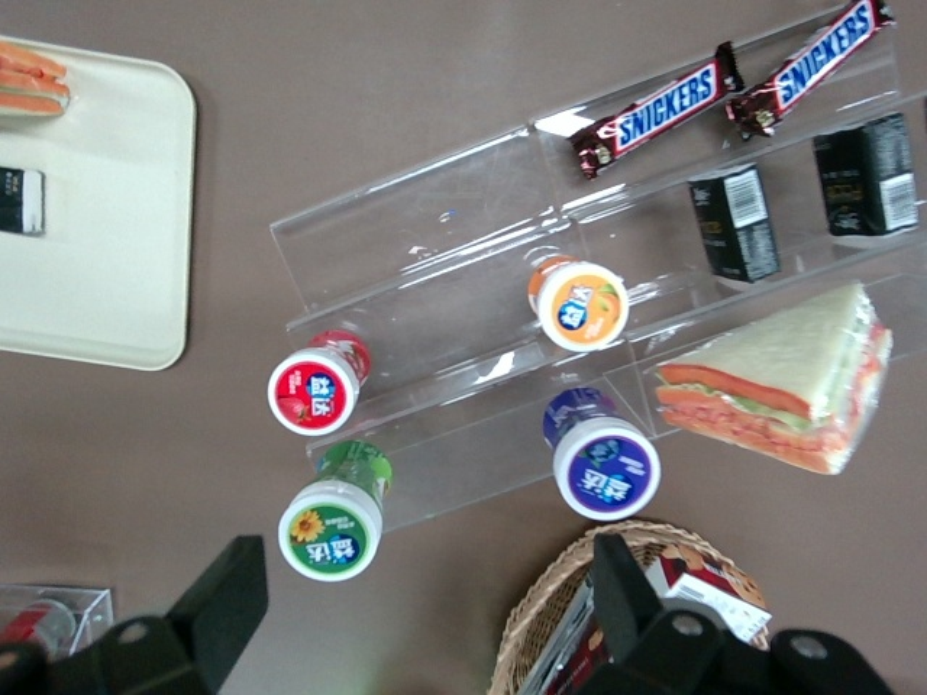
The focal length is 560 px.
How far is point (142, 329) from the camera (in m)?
0.51
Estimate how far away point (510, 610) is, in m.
0.58
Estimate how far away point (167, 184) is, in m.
0.49
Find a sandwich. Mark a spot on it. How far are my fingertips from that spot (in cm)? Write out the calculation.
Where the fingertips would meet: pixel (434, 540), depth ≈ 15.5 cm
Sandwich: pixel (787, 384), depth ≈ 28.3 cm
Forward = object depth - fingertip depth = 28.3 - 15.5 = 12.8 cm
Right of the fingertips ≈ 17.2 cm
Down from the fingertips ≈ -3.5 cm
Distance = √(forward² + right² + down²) = √(12.8² + 17.2² + (-3.5)²) = 21.7 cm
